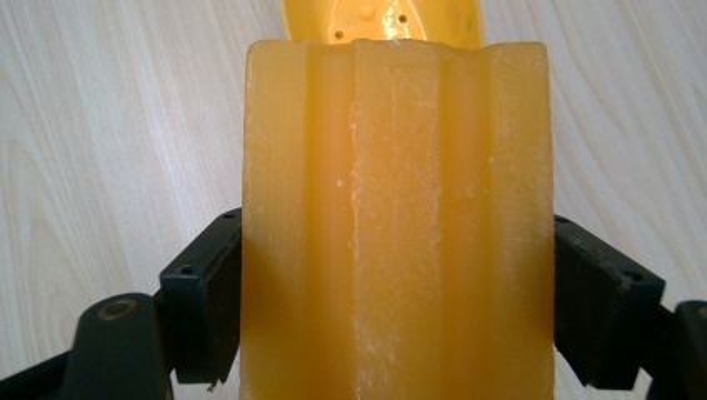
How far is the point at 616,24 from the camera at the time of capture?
19.9 centimetres

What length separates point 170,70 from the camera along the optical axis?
0.193 meters

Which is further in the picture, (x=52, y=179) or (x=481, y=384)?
(x=52, y=179)

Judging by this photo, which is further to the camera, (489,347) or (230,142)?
(230,142)

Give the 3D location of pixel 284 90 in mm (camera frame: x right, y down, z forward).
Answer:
(-15, -24, 79)

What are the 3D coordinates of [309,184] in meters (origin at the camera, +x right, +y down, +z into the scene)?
(-0.009, -0.004, 0.078)

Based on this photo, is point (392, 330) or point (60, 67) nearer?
point (392, 330)

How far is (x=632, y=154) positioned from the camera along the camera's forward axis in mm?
193

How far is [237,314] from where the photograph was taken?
7.8cm

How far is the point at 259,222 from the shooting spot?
7.8cm

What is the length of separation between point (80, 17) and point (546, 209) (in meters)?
0.244

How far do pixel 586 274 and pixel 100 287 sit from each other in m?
0.207

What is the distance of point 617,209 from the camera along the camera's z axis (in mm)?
190

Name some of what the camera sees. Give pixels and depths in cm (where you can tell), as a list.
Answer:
- yellow bowl [384,19]
- orange block [396,219]: 7.6 cm

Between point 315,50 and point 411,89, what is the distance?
2.3cm

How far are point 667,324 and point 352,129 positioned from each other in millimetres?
68

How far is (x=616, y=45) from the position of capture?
0.198m

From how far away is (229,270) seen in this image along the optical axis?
73 mm
